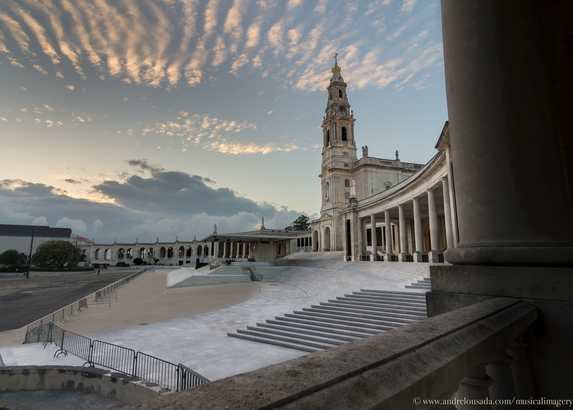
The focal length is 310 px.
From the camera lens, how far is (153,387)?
743cm

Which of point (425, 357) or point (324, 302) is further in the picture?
point (324, 302)

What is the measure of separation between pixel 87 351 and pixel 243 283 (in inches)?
916

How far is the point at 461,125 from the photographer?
145 inches

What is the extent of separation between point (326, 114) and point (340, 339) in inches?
2274

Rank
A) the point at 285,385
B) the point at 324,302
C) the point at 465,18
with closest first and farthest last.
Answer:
the point at 285,385
the point at 465,18
the point at 324,302

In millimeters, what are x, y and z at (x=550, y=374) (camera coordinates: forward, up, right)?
(2691, -1496, 2327)

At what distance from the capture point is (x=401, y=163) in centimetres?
5725

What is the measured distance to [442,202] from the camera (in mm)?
28484

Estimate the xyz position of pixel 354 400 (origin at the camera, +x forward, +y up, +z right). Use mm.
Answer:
(1093, -699, 242)

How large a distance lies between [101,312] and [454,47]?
21.8 metres

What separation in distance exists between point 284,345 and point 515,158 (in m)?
9.81

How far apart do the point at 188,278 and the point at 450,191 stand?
93.7 ft

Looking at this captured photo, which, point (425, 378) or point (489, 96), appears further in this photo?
point (489, 96)

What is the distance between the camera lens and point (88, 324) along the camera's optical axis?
15.5 m

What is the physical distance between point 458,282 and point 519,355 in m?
0.97

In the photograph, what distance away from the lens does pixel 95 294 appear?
24141 mm

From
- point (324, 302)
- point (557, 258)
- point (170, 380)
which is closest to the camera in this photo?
point (557, 258)

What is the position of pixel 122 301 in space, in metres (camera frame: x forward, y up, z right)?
(22.81, -7.22, -12.24)

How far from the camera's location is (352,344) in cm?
163

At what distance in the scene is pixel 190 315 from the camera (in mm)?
16781

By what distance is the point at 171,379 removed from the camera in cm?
827

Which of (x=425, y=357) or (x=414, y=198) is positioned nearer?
(x=425, y=357)
